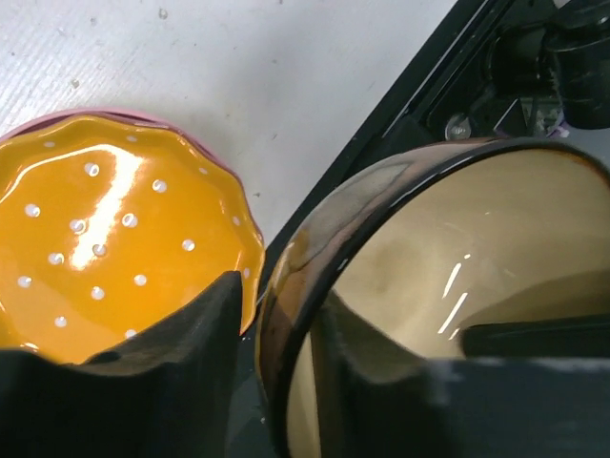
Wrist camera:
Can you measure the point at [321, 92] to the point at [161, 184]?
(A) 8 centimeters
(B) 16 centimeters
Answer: (B)
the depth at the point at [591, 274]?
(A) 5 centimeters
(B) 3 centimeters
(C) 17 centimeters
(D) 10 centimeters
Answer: (C)
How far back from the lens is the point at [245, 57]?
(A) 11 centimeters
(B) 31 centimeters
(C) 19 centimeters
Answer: (B)
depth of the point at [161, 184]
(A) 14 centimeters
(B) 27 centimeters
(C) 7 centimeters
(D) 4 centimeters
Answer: (B)
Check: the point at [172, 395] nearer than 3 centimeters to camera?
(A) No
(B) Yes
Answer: (A)
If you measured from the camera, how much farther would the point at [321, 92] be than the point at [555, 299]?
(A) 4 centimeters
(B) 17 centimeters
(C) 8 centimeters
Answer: (B)
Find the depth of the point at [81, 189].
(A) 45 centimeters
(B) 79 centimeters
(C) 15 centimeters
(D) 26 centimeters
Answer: (D)
